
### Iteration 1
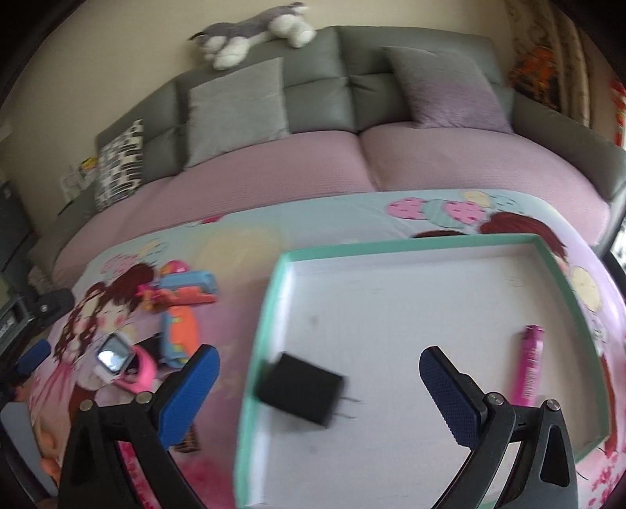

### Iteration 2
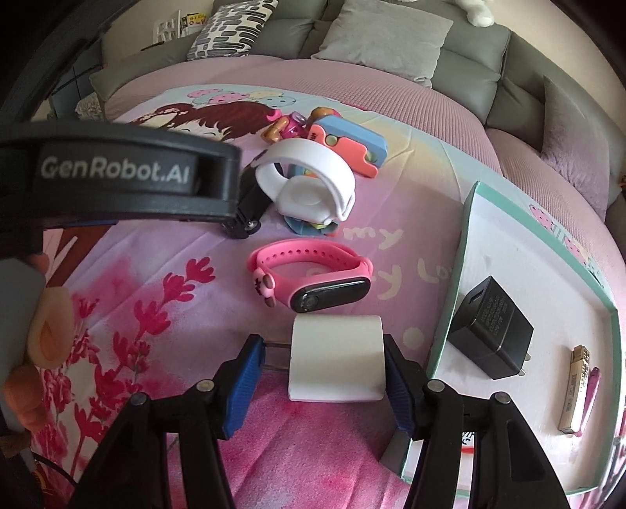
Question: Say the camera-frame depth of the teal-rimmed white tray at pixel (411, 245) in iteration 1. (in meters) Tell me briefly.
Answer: 0.221m from the camera.

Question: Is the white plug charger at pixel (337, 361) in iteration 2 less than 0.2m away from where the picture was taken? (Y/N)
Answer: Y

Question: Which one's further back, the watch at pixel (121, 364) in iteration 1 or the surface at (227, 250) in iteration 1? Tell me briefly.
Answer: It's the surface at (227, 250) in iteration 1.

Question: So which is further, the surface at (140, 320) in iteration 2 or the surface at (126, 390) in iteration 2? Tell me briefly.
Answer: The surface at (140, 320) in iteration 2, by depth.

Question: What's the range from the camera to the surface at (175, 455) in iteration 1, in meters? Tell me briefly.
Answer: Depth: 0.143m.

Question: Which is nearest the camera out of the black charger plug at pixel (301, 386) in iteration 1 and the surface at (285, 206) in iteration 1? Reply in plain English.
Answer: The black charger plug at pixel (301, 386) in iteration 1, I think.

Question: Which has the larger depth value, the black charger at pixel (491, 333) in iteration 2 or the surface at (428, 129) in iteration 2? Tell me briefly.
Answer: The surface at (428, 129) in iteration 2, it's more distant.

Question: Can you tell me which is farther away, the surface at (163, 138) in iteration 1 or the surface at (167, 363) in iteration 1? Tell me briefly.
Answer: the surface at (163, 138) in iteration 1

